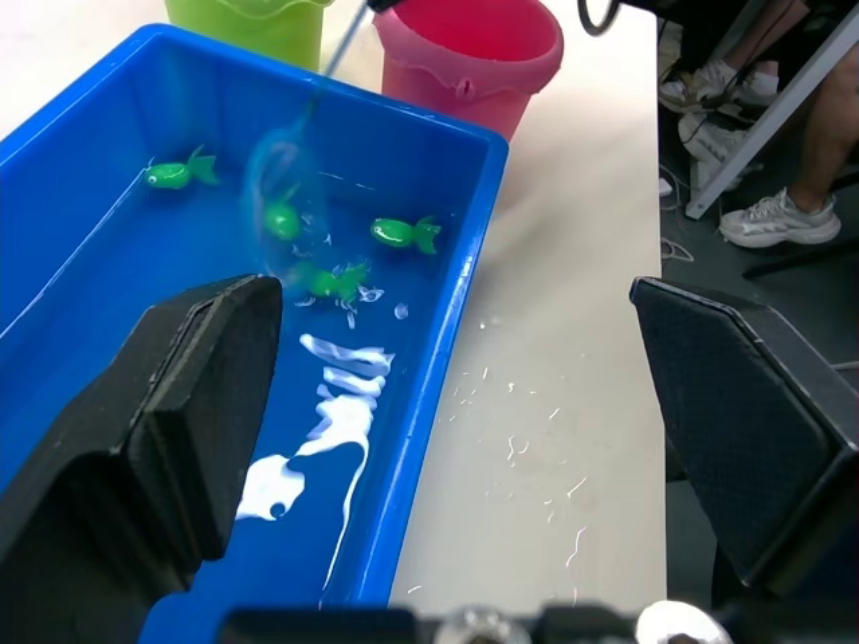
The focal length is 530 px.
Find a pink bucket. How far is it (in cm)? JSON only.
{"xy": [463, 59], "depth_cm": 25.6}
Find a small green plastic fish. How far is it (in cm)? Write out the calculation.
Location: (165, 175)
Opposite edges: (146, 171), (212, 164)
Apparent size = √((212 - 146)² + (171 - 164)²) = 66 px
True size ≈ 3.4 cm
Depth = focal length · true size / apparent size = 530 · 3.4 / 66 = 27.3 cm
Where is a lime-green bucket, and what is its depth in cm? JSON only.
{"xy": [282, 30], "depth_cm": 27.9}
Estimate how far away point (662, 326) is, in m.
0.090
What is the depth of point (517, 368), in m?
0.285
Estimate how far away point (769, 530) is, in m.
0.064
